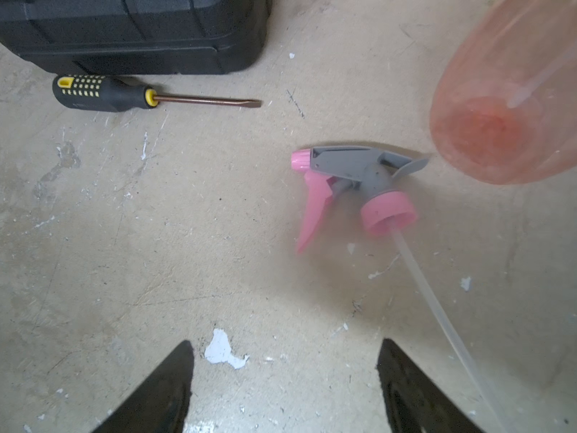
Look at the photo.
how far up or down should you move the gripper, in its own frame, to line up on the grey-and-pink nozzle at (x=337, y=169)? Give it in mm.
40 mm up
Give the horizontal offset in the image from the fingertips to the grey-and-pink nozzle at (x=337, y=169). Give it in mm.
35 mm right
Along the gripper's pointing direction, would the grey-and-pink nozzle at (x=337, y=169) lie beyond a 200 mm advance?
no
